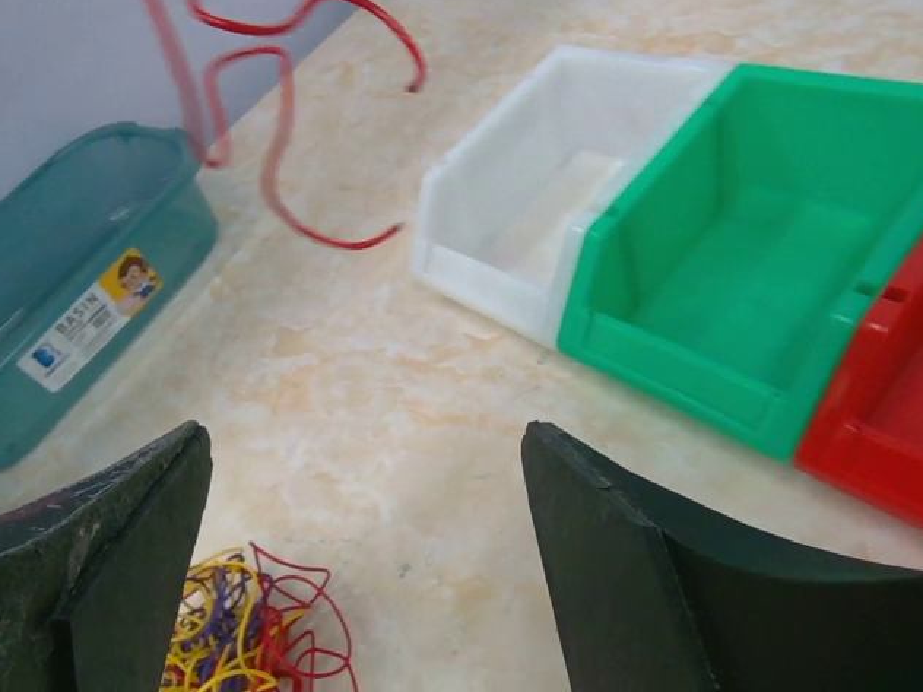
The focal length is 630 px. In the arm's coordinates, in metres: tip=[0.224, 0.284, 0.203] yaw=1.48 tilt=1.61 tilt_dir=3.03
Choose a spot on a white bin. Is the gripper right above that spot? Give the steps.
White bin: pixel (538, 170)
Spot straight below the gripper: (535, 662)
Gap right in the image ~ 0.062 m
Gap up in the image ~ 0.310 m
Image right, in the arm's axes = (cos(yaw), sin(yaw)) = (cos(1.48), sin(1.48)) = (0.091, 0.996)
Image up, in the arm's axes = (-sin(yaw), cos(yaw)) = (-0.996, 0.091)
Move = gap right * image right + gap up * image up = 0.062 * (0.091, 0.996) + 0.310 * (-0.996, 0.091) = (-0.303, 0.090) m
Target = tip + move = (0.224, 0.284) + (-0.303, 0.090) = (-0.079, 0.374) m
Length of the move = sqrt((-0.303)**2 + 0.090**2) = 0.316 m
Lined up (within 0.02 m)? 0.316 >= 0.02, so no
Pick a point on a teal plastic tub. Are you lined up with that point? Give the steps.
Teal plastic tub: pixel (748, 245)
Spot straight below the gripper: (535, 662)
Gap right in the image ~ 0.161 m
Gap up in the image ~ 0.200 m
Image right, in the arm's axes = (cos(yaw), sin(yaw)) = (cos(1.48), sin(1.48)) = (0.091, 0.996)
Image up, in the arm's axes = (-sin(yaw), cos(yaw)) = (-0.996, 0.091)
Move = gap right * image right + gap up * image up = 0.161 * (0.091, 0.996) + 0.200 * (-0.996, 0.091) = (-0.185, 0.179) m
Target = tip + move = (0.224, 0.284) + (-0.185, 0.179) = (0.039, 0.463) m
Length of the move = sqrt((-0.185)**2 + 0.179**2) = 0.257 m
Lined up (within 0.02 m)? 0.257 >= 0.02, so no
